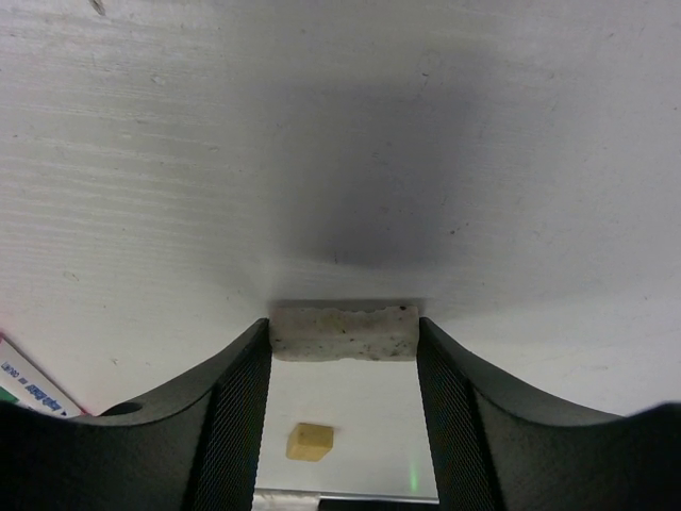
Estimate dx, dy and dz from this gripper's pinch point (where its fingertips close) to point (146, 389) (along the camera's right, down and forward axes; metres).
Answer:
(-0.103, 0.047, 0.064)

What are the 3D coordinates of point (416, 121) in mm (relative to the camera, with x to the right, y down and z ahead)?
(14, -30, 88)

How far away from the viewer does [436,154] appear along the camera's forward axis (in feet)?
0.31

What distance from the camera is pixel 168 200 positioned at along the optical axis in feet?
0.35

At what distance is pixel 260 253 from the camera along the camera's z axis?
0.12m

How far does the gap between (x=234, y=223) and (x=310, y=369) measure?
96 millimetres

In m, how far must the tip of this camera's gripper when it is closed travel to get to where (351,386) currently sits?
0.07

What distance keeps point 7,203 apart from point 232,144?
68 mm

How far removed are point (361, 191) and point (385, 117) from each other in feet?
0.07

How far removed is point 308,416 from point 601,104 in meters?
0.21

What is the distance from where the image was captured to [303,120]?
0.09 m

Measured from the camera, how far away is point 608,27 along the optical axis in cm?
7.2

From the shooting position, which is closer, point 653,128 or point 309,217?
point 653,128

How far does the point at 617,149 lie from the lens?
0.302 ft

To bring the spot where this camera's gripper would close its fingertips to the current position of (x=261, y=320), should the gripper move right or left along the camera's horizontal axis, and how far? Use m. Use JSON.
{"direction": "left", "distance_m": 0.027}

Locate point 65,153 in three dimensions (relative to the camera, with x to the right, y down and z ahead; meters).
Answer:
(-0.066, -0.025, 0.097)

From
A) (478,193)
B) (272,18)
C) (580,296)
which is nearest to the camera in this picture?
(272,18)

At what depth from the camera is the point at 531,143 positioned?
9.2 cm

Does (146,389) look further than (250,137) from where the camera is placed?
Yes

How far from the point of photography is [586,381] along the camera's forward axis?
19.2 centimetres

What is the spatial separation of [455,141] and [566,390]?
0.533 ft

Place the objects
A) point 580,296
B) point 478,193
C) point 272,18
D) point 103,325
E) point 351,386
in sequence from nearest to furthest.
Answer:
1. point 272,18
2. point 478,193
3. point 580,296
4. point 103,325
5. point 351,386

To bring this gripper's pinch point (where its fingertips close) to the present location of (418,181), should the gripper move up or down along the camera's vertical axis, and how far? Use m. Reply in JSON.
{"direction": "up", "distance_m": 0.037}

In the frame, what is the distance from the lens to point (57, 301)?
0.15 metres

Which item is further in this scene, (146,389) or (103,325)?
(146,389)

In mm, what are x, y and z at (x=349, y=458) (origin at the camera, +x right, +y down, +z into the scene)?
(0, 148, 314)

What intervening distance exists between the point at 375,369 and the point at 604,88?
0.14m
